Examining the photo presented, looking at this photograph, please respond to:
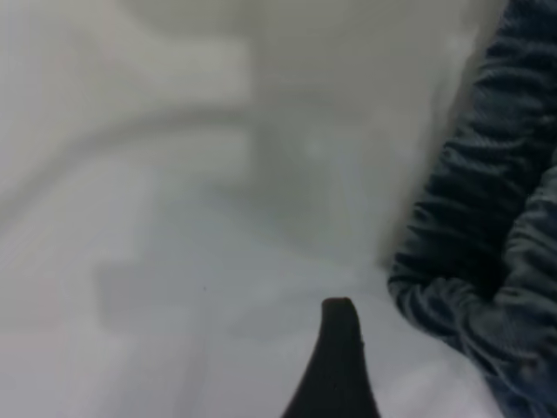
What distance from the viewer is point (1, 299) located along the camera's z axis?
6.65 inches

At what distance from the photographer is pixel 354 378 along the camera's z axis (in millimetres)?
94

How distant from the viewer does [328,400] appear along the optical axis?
0.282 feet

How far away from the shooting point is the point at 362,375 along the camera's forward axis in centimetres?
9.2
